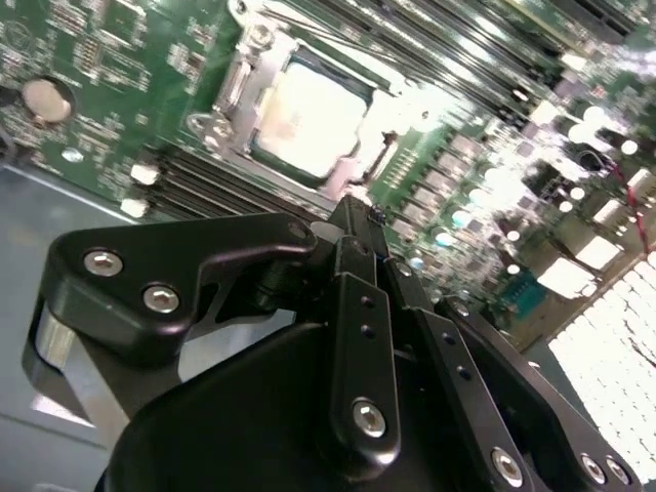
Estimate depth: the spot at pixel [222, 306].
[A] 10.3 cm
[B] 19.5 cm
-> [A]
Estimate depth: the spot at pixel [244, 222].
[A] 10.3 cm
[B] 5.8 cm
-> [A]
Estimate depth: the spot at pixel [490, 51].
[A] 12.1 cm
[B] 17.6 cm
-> [B]
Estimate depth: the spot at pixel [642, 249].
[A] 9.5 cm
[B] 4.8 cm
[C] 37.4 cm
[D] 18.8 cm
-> [D]
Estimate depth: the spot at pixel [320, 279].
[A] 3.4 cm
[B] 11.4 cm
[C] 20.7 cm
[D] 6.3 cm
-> [B]
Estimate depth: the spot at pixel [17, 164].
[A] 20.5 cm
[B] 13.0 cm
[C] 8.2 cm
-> [A]
